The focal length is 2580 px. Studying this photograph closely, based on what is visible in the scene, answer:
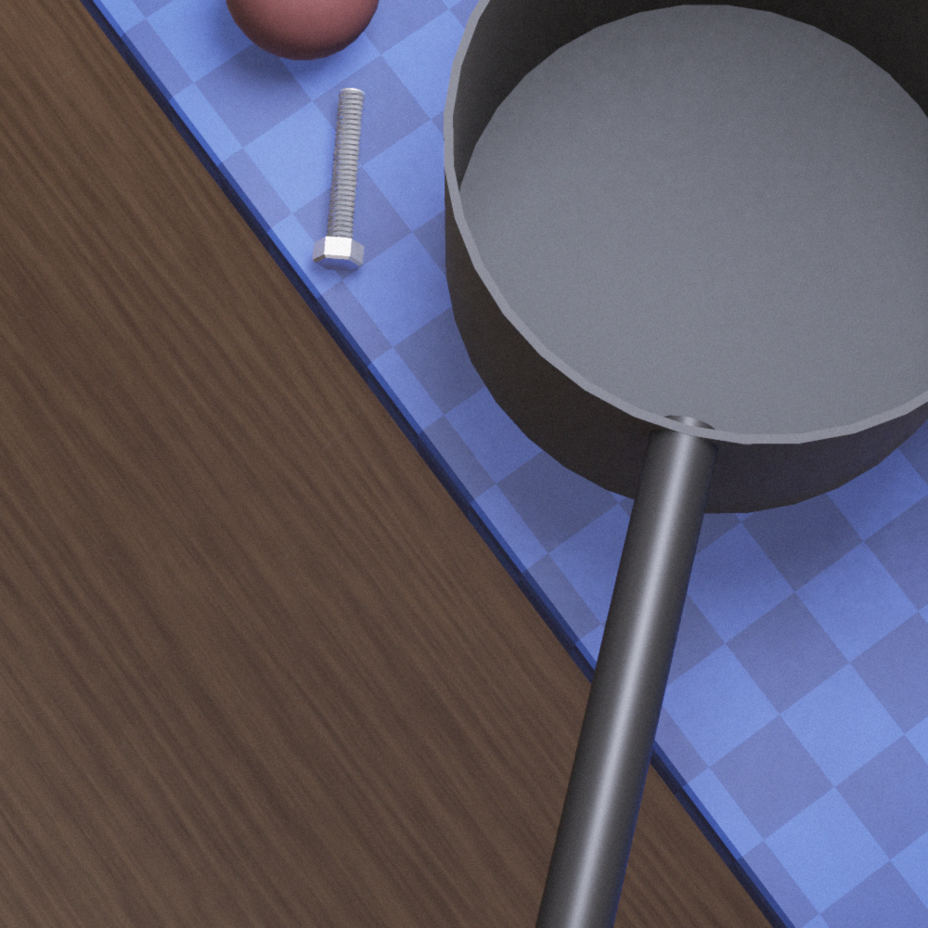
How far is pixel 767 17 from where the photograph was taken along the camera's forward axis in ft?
3.11

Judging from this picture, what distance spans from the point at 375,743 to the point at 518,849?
4.44 inches

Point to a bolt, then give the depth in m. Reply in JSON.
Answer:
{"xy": [343, 187], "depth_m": 0.920}

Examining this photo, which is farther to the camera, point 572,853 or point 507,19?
point 507,19

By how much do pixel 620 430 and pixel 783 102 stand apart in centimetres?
18.3

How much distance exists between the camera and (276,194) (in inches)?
36.63

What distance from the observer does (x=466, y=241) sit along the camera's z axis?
0.81 metres

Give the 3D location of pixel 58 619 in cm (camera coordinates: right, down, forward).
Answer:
(-26.1, 10.0, 165.7)

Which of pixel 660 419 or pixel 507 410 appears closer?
pixel 660 419

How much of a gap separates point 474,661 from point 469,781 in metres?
0.08

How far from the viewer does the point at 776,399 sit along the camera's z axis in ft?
3.00

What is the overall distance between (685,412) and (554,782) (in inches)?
30.06

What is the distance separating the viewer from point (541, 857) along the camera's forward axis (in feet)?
5.35

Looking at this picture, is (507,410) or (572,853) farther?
(507,410)

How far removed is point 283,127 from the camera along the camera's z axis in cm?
93.6

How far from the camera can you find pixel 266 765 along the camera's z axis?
164.0 centimetres

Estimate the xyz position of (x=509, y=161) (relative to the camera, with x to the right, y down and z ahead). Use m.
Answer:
(0.017, -0.109, 0.932)

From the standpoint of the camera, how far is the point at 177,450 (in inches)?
66.36
